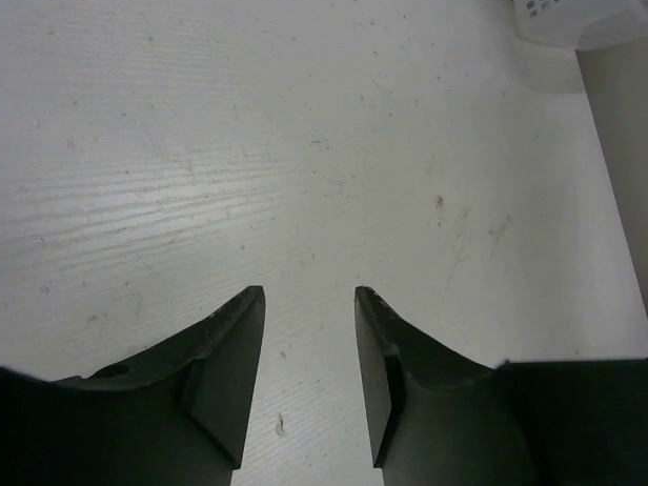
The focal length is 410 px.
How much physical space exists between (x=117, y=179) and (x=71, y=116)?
3.1 cm

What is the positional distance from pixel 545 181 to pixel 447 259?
0.658 ft

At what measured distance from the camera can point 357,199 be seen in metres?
0.27

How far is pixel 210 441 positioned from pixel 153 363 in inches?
0.76

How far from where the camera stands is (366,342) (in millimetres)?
101

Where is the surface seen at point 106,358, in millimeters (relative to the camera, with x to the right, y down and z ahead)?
(-90, 48, 166)

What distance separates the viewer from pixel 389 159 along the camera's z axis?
291 mm

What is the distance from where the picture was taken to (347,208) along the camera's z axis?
25.9cm

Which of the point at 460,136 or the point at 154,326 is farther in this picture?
the point at 460,136

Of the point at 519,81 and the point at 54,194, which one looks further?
the point at 519,81

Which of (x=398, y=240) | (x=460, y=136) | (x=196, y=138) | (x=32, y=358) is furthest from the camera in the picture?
(x=460, y=136)

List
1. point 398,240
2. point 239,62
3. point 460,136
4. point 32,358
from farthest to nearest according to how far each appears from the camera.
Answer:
point 460,136, point 398,240, point 239,62, point 32,358

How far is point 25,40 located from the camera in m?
0.17

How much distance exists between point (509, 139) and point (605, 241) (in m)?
0.22

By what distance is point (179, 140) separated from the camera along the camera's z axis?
0.658ft

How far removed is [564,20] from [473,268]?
28.3 centimetres

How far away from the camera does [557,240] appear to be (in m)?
0.43

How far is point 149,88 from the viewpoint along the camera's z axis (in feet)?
0.64

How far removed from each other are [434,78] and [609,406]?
0.35 meters

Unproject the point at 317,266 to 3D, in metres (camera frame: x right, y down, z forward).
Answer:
(-0.004, 0.014, 0.238)

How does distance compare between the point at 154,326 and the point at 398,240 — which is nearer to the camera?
the point at 154,326

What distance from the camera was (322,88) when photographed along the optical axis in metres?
0.26

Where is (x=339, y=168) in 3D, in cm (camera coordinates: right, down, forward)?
(1.0, -4.7, 26.1)
